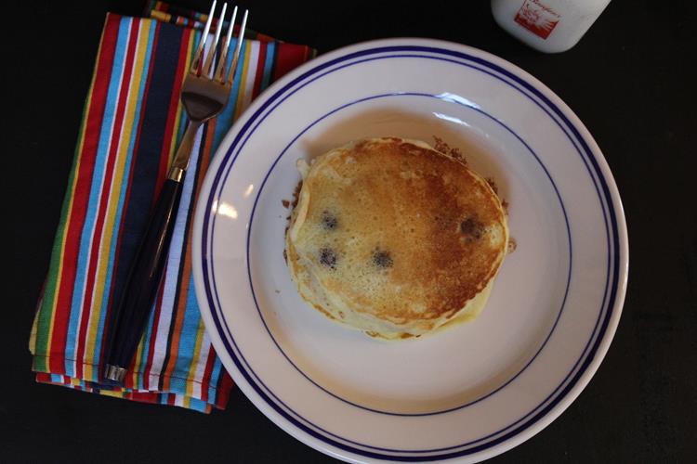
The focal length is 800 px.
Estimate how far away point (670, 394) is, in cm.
46.0
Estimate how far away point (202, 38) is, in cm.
44.6
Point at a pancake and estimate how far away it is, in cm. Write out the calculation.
Location: (395, 238)
Opposite edges: (291, 221), (505, 254)
Span in the image = √((505 - 291)² + (254 - 221)²) = 217 px
True span ≈ 11.5 cm
Depth = focal length · true span / span in the image = 800 · 11.5 / 217 = 42.4 cm
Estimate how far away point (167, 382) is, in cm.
44.6
